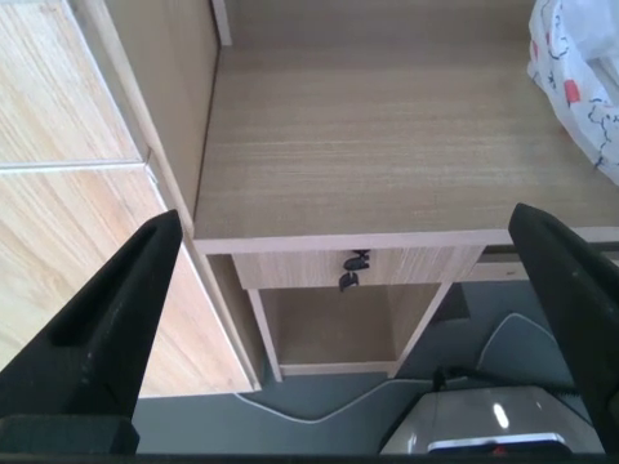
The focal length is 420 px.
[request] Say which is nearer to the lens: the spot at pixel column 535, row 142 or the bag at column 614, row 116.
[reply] the bag at column 614, row 116
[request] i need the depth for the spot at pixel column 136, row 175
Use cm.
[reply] 34.3 centimetres
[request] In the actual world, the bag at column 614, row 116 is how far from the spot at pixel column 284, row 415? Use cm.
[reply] 87.9 centimetres
